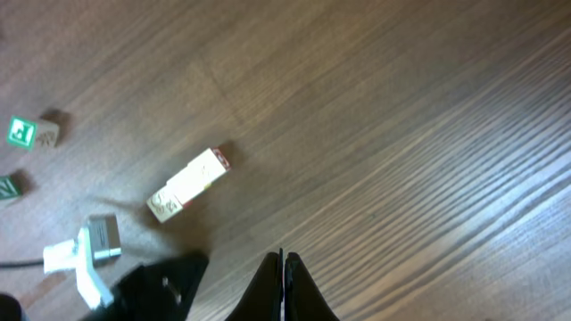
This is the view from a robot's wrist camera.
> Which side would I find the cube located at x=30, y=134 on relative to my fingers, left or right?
left
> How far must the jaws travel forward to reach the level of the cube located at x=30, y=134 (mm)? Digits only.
216
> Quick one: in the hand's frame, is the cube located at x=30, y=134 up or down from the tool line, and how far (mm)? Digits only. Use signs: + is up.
-31
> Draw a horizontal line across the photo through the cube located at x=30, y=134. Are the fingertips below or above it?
below
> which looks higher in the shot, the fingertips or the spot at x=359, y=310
the fingertips
